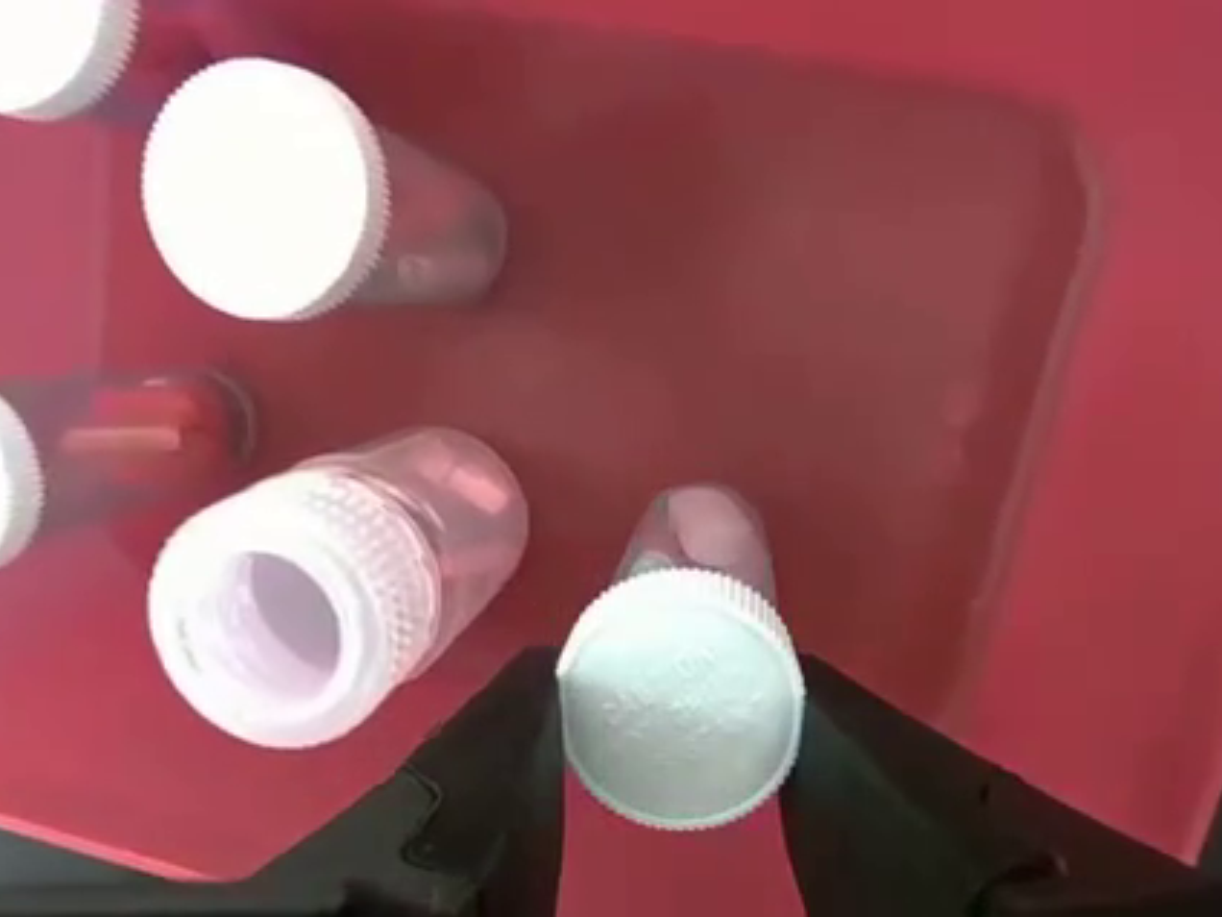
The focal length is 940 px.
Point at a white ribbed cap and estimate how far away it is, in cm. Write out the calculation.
Pixel: (684, 696)
Edges: (681, 569), (681, 829)
Span in the image = 829 − 569 = 260 px
Physical span ≈ 2.8 cm
Depth = focal length × physical span / span in the image = 940 × 2.8 / 260 = 10.1 cm
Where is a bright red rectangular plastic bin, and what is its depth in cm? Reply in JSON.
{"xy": [1157, 433], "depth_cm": 15.0}
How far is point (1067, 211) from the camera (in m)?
0.145
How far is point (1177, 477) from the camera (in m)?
0.150
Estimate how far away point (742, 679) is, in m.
0.098
